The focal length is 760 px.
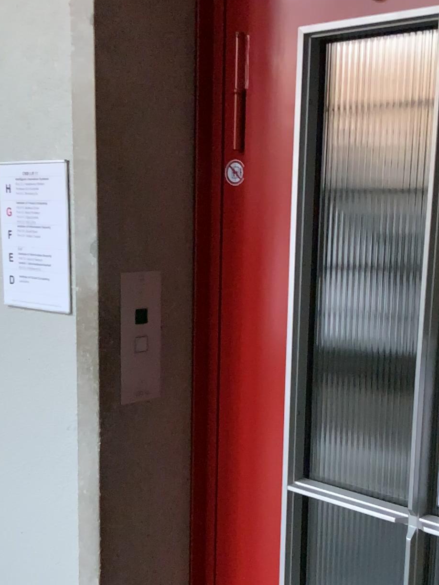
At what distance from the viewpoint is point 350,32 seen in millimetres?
1366

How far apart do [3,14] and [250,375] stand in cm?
88

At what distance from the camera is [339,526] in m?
2.53

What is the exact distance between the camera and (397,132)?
91.5 inches

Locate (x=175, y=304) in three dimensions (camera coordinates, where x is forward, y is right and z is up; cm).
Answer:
(156, -9, -2)

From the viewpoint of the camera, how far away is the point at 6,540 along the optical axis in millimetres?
1725

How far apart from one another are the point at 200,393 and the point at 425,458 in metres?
0.49

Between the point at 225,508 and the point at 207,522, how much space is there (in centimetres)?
6

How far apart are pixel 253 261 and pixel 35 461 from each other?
64 centimetres

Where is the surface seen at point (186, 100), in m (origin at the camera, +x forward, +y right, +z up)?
(1.53, -0.07, 0.38)

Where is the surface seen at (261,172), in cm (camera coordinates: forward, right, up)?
(150, 8, 23)

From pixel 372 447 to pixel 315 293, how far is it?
2.45 ft

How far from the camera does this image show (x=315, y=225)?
2.08 metres

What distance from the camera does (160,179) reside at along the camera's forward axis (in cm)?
150

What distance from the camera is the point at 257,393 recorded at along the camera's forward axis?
154cm

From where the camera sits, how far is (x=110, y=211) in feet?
4.69

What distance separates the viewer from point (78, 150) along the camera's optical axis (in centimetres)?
143
